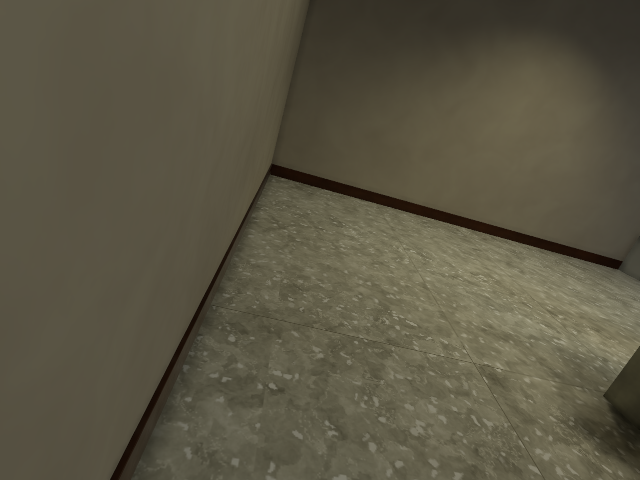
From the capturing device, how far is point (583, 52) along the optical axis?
3.076m

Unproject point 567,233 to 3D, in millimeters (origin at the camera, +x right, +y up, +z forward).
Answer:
(2495, 66, 3695)

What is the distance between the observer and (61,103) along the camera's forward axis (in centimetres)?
25.3

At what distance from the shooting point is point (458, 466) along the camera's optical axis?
969 millimetres

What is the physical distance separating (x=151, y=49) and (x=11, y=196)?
21.7 centimetres

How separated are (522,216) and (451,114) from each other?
49.95 inches

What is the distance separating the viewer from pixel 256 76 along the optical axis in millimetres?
1111

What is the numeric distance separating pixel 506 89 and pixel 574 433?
2853mm

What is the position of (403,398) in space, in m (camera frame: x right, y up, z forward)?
(0.262, -0.496, 1.148)

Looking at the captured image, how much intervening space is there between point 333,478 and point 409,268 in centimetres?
148.8

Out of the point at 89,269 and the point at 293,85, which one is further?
the point at 293,85

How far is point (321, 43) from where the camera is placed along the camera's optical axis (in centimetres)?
299.2

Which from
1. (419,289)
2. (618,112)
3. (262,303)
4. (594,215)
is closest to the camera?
(262,303)

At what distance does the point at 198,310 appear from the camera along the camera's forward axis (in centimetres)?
109.8

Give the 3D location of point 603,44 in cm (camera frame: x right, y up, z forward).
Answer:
(236.5, 163.1, 305.8)

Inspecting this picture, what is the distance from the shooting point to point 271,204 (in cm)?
256.8

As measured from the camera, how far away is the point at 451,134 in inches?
129.73

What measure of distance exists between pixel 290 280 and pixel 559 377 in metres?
1.202

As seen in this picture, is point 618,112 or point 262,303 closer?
point 262,303

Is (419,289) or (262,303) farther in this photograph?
(419,289)

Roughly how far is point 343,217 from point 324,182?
74.6 centimetres

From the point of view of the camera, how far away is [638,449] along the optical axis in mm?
1244

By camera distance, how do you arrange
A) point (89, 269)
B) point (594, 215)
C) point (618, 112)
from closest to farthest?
point (89, 269) < point (618, 112) < point (594, 215)
